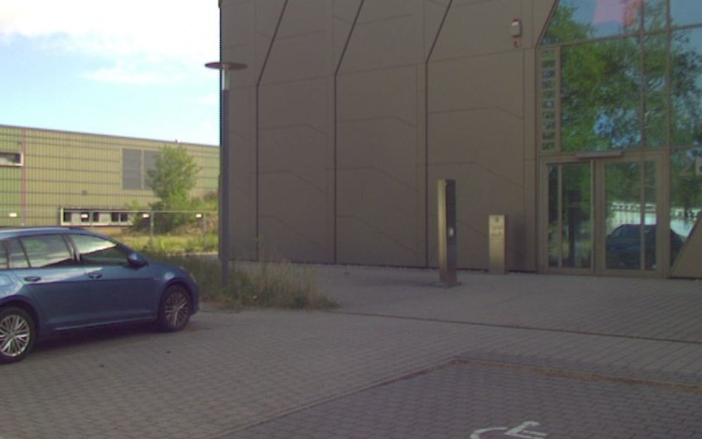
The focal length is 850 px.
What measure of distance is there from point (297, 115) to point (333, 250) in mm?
3753

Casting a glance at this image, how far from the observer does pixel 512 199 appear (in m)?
19.7

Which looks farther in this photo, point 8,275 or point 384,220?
point 384,220

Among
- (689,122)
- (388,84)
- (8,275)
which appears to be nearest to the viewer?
(8,275)

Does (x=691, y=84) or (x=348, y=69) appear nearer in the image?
(x=348, y=69)

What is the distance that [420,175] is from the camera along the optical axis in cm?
2102

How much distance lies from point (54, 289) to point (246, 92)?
15264mm

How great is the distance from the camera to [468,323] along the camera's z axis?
12.1 meters

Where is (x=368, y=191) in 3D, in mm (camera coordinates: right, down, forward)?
(409, -697, 21964)

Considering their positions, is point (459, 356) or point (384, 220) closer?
point (459, 356)

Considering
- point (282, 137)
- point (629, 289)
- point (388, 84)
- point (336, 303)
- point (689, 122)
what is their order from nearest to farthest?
point (336, 303)
point (629, 289)
point (388, 84)
point (282, 137)
point (689, 122)

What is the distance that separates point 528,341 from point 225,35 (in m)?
16.9

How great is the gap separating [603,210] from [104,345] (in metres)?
11.7

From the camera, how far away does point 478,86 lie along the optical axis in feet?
66.2

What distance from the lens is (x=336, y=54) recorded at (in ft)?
73.7

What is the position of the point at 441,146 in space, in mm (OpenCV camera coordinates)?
(2123, -1689, 20771)

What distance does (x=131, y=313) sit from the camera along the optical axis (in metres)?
10.6

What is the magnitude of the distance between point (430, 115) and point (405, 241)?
306 centimetres

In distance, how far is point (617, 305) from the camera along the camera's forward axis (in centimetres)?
1399

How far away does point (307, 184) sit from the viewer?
907 inches

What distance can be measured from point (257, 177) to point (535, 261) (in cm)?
843

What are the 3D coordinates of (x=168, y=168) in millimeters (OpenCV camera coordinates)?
(-16145, -4423, 73963)

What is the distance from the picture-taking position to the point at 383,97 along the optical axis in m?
21.7
